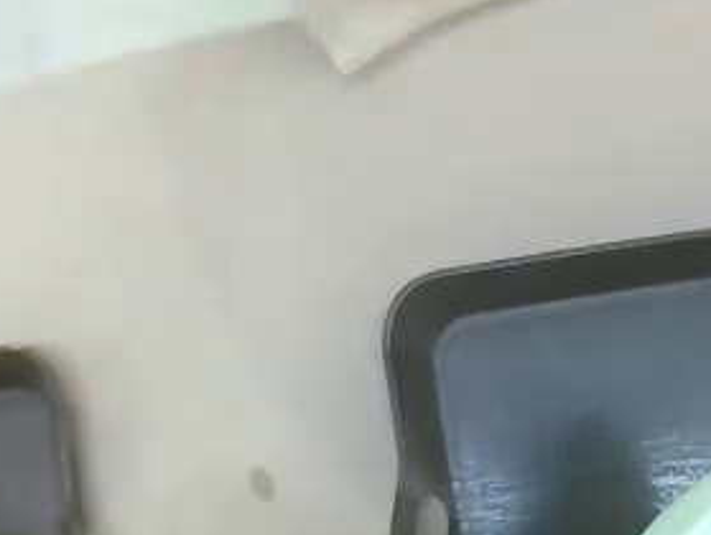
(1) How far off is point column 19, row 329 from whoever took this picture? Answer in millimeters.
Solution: roughly 457 millimeters
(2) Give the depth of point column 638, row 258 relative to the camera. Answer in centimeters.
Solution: roughly 43.7 centimeters
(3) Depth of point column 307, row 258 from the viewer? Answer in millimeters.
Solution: roughly 457 millimeters
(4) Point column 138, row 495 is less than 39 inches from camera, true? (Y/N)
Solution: Y
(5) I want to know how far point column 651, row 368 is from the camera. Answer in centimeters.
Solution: roughly 43.8 centimeters
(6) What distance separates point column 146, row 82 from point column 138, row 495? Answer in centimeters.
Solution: roughly 21.1 centimeters
